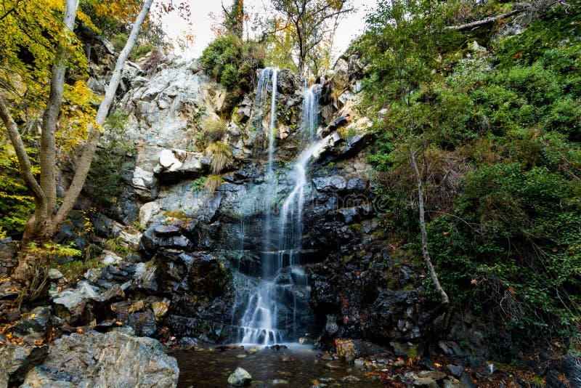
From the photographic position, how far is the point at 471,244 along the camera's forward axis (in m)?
5.39

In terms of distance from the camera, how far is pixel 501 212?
5.14m

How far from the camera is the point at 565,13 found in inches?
129

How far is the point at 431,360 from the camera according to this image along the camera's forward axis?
5066 mm

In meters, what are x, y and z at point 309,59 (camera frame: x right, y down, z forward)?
(1.59, -11.14, 19.62)

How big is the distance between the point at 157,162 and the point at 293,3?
507 inches

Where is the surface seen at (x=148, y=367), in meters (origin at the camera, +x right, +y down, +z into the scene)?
(-2.07, 2.52, 3.45)

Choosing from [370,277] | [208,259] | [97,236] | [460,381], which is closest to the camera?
[460,381]

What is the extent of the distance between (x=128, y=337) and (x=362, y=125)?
909 cm

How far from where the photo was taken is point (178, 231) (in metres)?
9.10

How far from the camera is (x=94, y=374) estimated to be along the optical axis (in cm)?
348

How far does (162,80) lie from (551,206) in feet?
61.4

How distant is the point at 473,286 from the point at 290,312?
496 centimetres

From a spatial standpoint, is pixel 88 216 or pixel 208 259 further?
pixel 88 216

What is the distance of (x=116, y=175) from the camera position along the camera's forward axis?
11031mm

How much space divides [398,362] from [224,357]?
12.8 ft

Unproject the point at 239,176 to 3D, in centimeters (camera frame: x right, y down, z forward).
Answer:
(-260, -87, 1205)

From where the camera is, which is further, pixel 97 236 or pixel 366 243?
pixel 97 236

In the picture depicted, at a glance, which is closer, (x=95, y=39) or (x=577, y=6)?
(x=577, y=6)

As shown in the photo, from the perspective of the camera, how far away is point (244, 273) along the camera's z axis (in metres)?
8.83

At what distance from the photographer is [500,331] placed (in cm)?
491

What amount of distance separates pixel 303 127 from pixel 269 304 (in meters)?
9.40

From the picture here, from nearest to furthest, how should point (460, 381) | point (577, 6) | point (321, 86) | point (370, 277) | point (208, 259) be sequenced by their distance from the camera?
point (577, 6)
point (460, 381)
point (370, 277)
point (208, 259)
point (321, 86)
